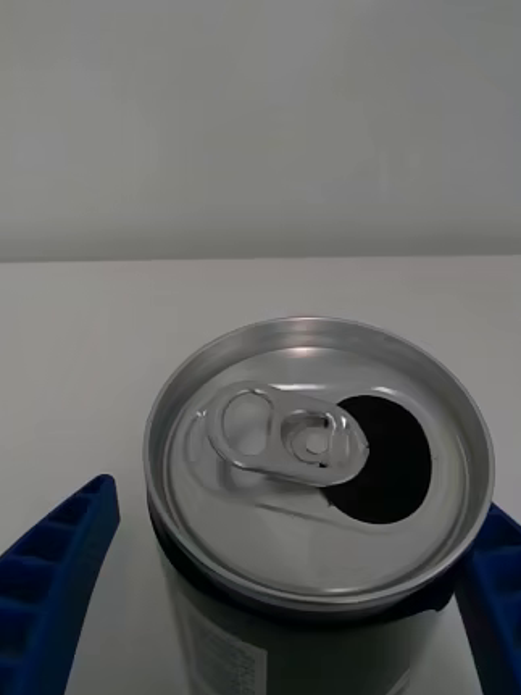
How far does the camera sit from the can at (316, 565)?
8.4 centimetres.
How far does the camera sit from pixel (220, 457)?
9.6 centimetres.
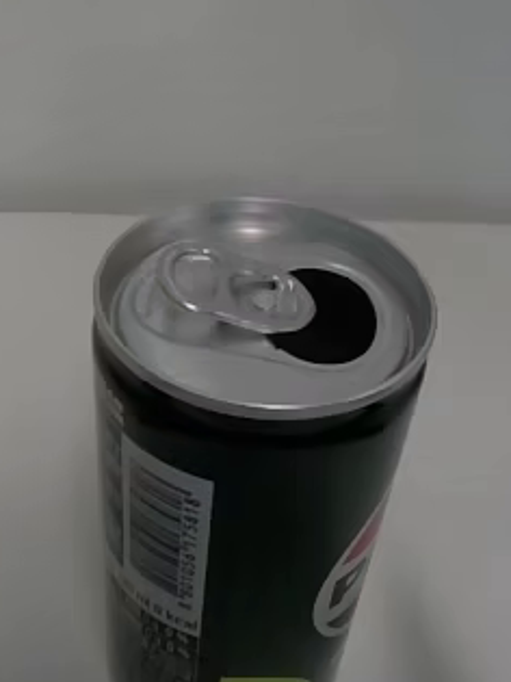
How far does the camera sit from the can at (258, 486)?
11.8 centimetres.
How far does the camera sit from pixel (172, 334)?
12.2 centimetres.
